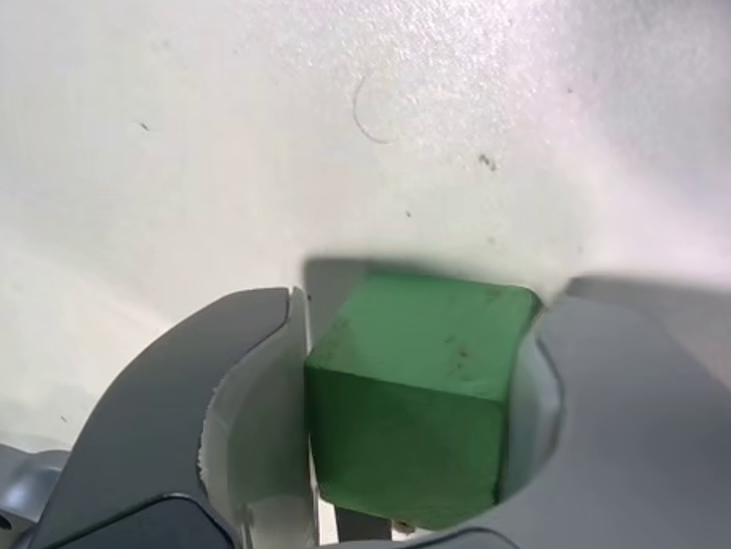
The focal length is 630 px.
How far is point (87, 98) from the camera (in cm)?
15.8
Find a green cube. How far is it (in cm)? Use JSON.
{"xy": [408, 373], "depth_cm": 11.3}
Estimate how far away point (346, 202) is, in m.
0.144
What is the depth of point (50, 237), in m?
0.194
